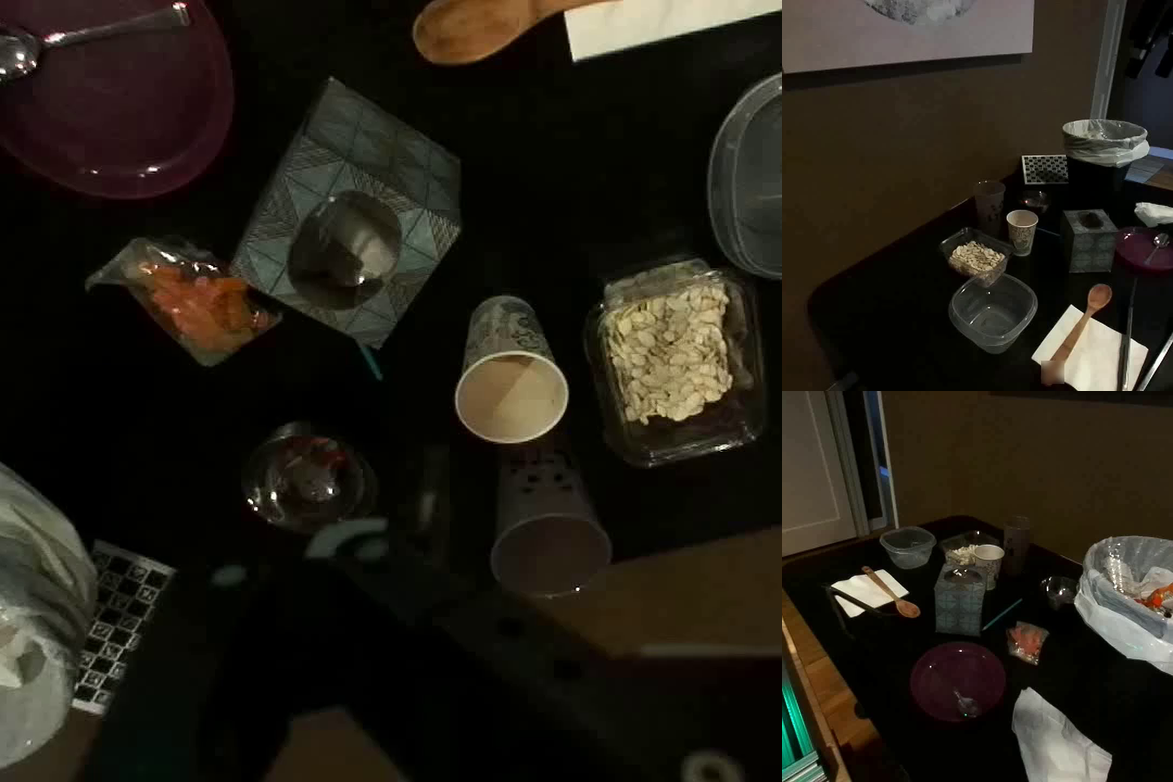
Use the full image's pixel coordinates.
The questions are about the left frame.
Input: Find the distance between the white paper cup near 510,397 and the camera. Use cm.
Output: The white paper cup near 510,397 sits about 63.4 cm away.
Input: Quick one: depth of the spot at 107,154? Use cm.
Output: I'd estimate 63.0 cm.
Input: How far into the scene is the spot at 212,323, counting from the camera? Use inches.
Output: Close to 27.5 in.
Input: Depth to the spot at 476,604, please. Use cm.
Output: Looks like 9.5 cm.
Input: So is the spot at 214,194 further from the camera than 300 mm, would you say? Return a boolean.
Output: True
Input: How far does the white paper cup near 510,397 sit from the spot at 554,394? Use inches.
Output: The distance is about 1.5 in.
